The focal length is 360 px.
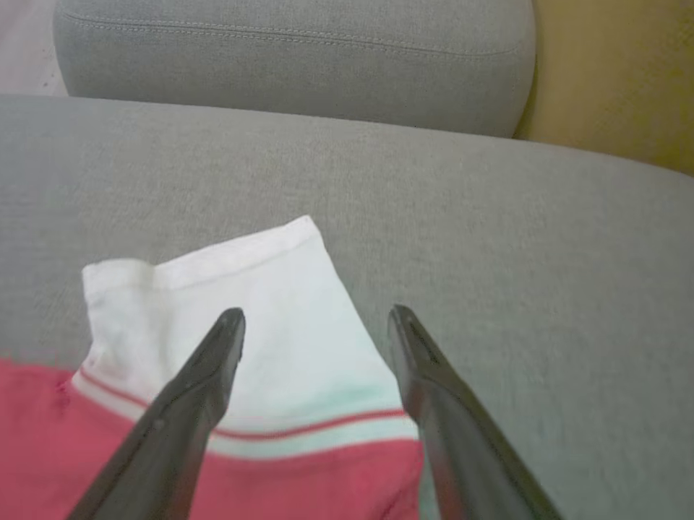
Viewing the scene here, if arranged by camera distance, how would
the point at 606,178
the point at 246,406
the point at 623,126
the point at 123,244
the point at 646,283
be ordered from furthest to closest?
the point at 623,126 → the point at 606,178 → the point at 646,283 → the point at 123,244 → the point at 246,406

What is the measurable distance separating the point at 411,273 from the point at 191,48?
35.5cm

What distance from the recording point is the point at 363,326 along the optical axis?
19.1cm

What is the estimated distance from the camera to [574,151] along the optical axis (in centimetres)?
28.8

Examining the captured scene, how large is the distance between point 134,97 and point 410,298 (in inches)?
16.28

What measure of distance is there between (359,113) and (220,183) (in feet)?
0.792

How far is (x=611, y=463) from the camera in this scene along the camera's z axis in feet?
0.576

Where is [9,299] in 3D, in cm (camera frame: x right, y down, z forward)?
(-18.9, 2.1, 17.6)

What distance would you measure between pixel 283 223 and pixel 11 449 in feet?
0.575

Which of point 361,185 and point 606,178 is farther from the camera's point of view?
point 606,178

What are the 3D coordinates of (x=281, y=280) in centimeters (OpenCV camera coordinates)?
(-3.7, 1.2, 19.8)

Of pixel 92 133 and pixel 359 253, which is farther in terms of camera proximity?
pixel 92 133

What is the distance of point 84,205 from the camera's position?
0.696 feet

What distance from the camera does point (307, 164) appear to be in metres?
0.249

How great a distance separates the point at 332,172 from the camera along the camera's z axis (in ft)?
0.809

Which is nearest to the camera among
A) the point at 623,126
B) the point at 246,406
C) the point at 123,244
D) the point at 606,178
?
the point at 246,406

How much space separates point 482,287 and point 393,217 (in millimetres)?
67

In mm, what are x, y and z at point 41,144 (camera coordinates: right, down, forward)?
(-221, -85, 239)

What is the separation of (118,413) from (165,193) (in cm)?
13.7

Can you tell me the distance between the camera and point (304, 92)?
405 mm

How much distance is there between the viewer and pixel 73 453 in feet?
0.451

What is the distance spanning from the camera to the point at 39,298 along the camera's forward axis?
0.585 feet

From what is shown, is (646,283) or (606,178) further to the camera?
(606,178)
